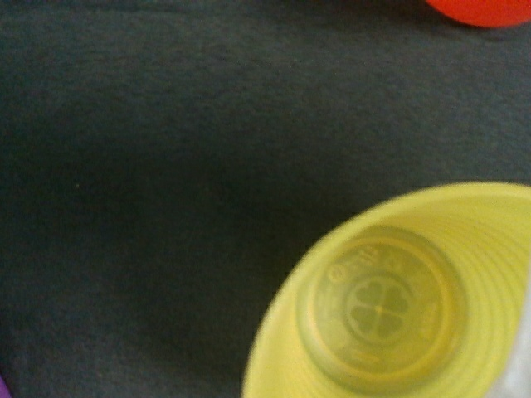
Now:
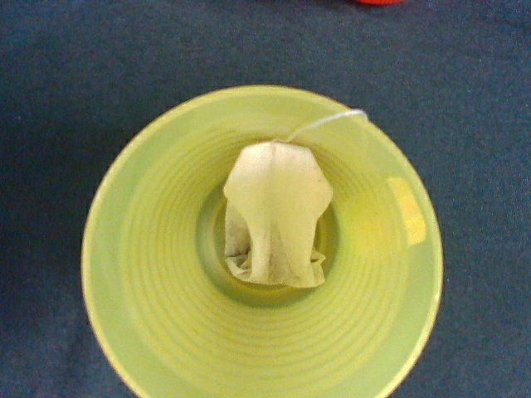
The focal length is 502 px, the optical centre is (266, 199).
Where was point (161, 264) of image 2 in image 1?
[283, 375]
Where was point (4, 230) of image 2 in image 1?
[68, 318]
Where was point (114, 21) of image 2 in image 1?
[182, 66]
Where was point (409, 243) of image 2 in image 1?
out of view
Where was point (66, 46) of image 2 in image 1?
[127, 99]
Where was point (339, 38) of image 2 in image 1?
[449, 69]
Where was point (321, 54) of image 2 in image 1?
[428, 89]
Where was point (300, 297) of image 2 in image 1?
[424, 380]
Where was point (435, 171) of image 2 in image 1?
out of view
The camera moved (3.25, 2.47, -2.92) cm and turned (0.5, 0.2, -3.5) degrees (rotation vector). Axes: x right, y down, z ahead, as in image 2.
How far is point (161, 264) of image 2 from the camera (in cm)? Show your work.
In image 1: (283, 375)
Lens distortion: small
Without the rotation = (283, 375) rotated by (-0.5, -0.2, 3.5) degrees = (270, 381)
Disparity in y = 381 − 264 = 117 px
Pixels from centre = 381 − 199 = 182 px
Depth = (focal length × move down − pixels from centre × move ahead) / disparity = (502 × 2.47 − 182 × (-2.92)) / 117 = (1239.94 − (-531.44)) / 117 = 1771.38 / 117 = 15.1 cm
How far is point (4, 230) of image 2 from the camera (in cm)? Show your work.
In image 1: (68, 318)
Lens distortion: small
Without the rotation = (68, 318) rotated by (-0.5, -0.2, 3.5) degrees = (59, 310)
Disparity in y = 310 − 230 = 80 px
Pixels from centre = 310 − 199 = 111 px
Depth = (focal length × move down − pixels from centre × move ahead) / disparity = (502 × 2.47 − 111 × (-2.92)) / 80 = (1239.94 − (-324.12)) / 80 = 1564.06 / 80 = 19.6 cm
